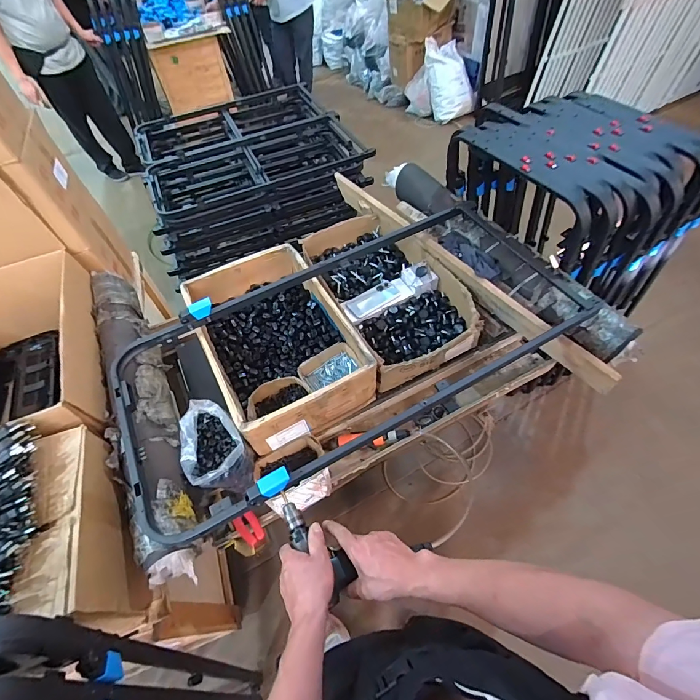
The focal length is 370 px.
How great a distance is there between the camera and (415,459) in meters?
1.554

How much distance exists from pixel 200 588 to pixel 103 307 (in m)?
0.963

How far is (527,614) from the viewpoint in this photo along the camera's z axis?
434 millimetres

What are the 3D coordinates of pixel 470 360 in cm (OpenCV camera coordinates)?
(35.5, 3.2, 108.8)

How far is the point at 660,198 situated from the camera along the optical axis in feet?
3.038

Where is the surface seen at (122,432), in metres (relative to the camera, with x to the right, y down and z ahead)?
(-0.467, 0.169, 0.761)

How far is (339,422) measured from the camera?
3.249ft

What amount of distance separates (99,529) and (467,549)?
128.0 centimetres

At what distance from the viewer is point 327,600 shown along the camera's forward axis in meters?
0.537

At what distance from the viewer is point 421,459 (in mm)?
1553

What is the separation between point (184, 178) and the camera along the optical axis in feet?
6.719

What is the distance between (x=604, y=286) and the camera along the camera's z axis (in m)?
1.157

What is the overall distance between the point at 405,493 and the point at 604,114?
4.904 feet

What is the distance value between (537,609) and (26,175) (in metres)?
1.304

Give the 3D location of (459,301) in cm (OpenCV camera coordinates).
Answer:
(31.8, -14.1, 108.0)

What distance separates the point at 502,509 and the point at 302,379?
3.487ft

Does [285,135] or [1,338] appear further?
[285,135]

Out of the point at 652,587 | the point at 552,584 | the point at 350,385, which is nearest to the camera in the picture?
the point at 552,584

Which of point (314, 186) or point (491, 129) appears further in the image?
point (314, 186)

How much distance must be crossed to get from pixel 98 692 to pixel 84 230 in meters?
1.068

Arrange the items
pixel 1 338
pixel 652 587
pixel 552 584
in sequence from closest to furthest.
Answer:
1. pixel 552 584
2. pixel 1 338
3. pixel 652 587

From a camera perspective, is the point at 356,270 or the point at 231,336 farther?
the point at 356,270

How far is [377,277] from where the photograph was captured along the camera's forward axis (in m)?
1.200
